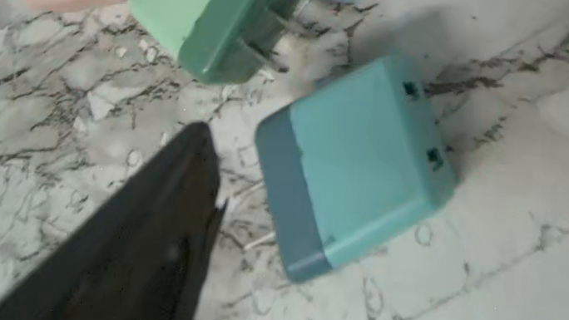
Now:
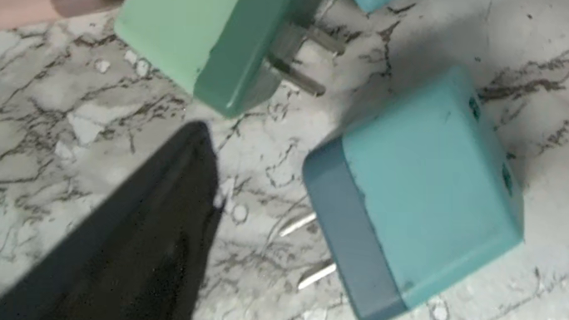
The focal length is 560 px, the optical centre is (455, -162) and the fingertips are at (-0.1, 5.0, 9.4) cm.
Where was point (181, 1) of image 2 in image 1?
out of view
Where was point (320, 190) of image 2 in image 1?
[266, 148]
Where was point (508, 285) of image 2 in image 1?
[437, 277]
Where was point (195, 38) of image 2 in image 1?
[184, 14]
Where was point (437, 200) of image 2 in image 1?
[363, 163]
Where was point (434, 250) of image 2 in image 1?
[356, 210]
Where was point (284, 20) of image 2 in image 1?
[258, 3]
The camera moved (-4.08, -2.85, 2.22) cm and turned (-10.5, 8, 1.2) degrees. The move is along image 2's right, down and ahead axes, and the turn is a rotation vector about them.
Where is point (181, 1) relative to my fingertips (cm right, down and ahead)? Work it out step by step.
In image 1: out of view, so can't triangulate
Depth by eye ~ 15.2 cm
Right of the camera ~ -7.4 cm
Down from the camera ~ 4.1 cm
From the fingertips = (right, down, depth) - fingertips = (-7.4, 4.1, 15.2) - (-0.1, 5.0, 9.4) = (-7.3, -0.9, 5.8) cm
If I closed now, would that point be between the fingertips? no
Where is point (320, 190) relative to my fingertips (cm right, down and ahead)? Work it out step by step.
In image 1: (266, 148)
Lens distortion: small
With the camera's turn undone = (266, 148) rotated by (10.5, -8, -1.2) degrees = (199, 42)
Shift in y = 42 - 190 = -148 px
Pixels from centre = 42 - (-162) = 204 px
Depth = (focal length * move down - pixels from centre * move ahead) / shift = (560 * (-2.85) - 204 * 2.22) / (-148) = (-1596 - 452.88) / (-148) = -2048.88 / (-148) = 13.8 cm
Right of the camera ~ -3.3 cm
Down from the camera ~ 8.1 cm
From the fingertips = (right, down, depth) - fingertips = (-3.3, 8.1, 13.8) - (-0.1, 5.0, 9.4) = (-3.2, 3.1, 4.4) cm
If I closed now, would that point be between the fingertips? no
